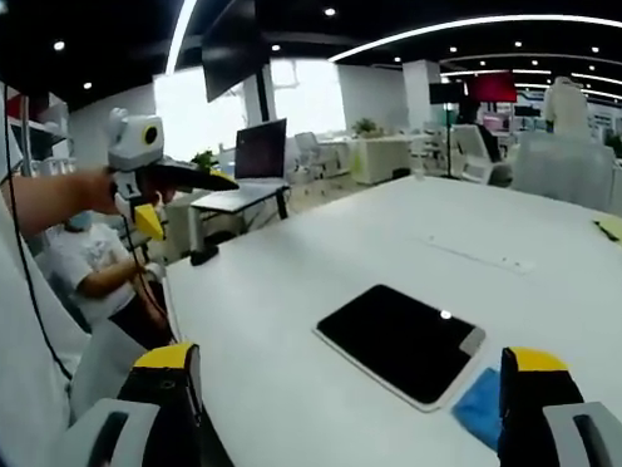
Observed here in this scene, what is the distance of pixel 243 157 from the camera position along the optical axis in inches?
43.15

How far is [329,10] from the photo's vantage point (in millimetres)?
2836

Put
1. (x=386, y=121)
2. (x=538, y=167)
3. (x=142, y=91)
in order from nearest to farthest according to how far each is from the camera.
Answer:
(x=538, y=167)
(x=142, y=91)
(x=386, y=121)

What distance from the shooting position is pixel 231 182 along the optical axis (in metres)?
0.358

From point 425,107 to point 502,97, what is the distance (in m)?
3.523

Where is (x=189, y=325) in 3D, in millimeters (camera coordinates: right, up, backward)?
(-245, -181, -466)

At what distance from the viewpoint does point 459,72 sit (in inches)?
201.52

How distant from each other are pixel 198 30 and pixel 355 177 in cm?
343.6

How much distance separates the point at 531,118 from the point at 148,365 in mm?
7490

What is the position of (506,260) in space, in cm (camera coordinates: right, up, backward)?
(41.7, -5.9, -45.6)

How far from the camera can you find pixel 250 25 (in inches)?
24.81

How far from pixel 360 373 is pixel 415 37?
5764 mm

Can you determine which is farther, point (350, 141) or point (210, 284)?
point (350, 141)

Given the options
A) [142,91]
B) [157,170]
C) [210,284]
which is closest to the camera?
[157,170]

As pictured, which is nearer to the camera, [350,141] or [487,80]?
[487,80]

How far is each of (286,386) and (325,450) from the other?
0.365ft

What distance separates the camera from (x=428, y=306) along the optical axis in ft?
1.296

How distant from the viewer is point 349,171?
4903mm

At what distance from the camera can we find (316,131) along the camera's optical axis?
5.228 m

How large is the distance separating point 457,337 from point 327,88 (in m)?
5.830

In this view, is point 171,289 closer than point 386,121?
Yes

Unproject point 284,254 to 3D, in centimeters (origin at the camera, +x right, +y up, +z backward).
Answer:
(-7.1, -5.4, -69.0)

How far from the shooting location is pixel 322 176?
4.646 meters
